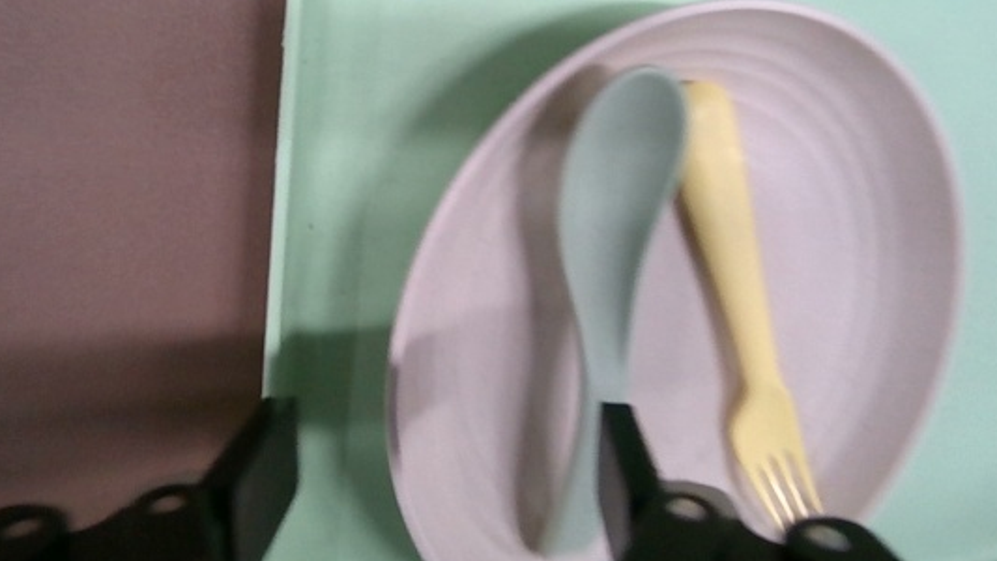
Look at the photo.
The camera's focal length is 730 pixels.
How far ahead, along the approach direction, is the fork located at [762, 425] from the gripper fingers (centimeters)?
6.4
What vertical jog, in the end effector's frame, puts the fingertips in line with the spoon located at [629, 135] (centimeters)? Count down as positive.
-7.3
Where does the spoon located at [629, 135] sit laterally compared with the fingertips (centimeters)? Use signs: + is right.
4.2
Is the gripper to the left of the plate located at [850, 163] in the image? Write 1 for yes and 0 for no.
1
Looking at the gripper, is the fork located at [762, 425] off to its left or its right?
right
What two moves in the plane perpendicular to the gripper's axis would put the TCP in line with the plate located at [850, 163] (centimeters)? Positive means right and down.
[12.1, -6.4]
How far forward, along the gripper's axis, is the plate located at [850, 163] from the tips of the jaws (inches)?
2.5
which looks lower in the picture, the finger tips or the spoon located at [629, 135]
the finger tips
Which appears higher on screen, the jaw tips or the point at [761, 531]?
the jaw tips
